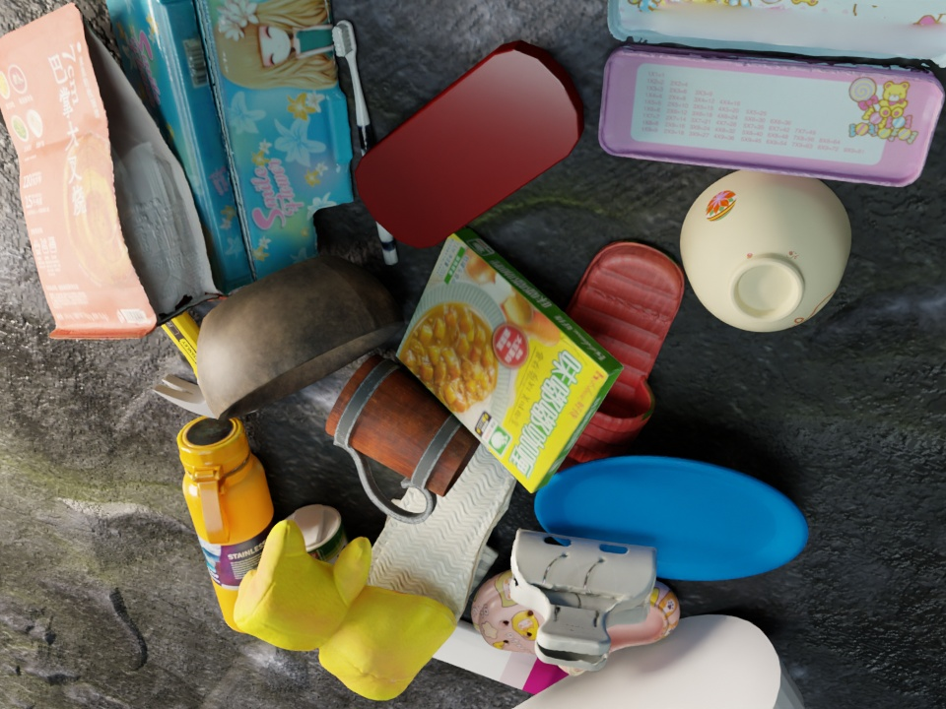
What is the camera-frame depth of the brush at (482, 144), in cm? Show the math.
Edges: (378, 221), (568, 73)
Actual span parallel to the image plane: about 17.0 cm
Apparent span = sqrt((568 - 378)^2 + (221 - 73)^2) = 241 px
Focal length: about 900 px
Depth = focal length * actual span / apparent span = 900 * 17.0 / 241 = 63.5 cm
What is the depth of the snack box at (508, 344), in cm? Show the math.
Edges: (425, 286), (582, 430)
Actual span parallel to the image plane: about 16.4 cm
Apparent span = sqrt((582 - 425)^2 + (430 - 286)^2) = 213 px
Depth = focal length * actual span / apparent span = 900 * 16.4 / 213 = 69.3 cm
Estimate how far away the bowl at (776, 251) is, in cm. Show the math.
Edges: (679, 251), (851, 251)
Actual span parallel to the image plane: about 11.8 cm
Apparent span = 851 - 679 = 172 px
Depth = focal length * actual span / apparent span = 900 * 11.8 / 172 = 61.7 cm
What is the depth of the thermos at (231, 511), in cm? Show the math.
Edges: (176, 439), (236, 630)
Actual span parallel to the image plane: about 19.5 cm
Apparent span = sqrt((236 - 176)^2 + (630 - 439)^2) = 200 px
Depth = focal length * actual span / apparent span = 900 * 19.5 / 200 = 87.8 cm
